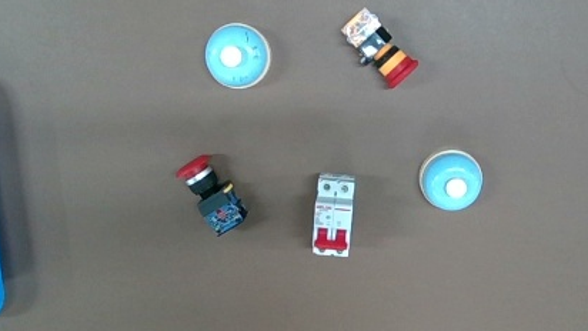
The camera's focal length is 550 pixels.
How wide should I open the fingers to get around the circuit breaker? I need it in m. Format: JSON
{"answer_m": 0.04}

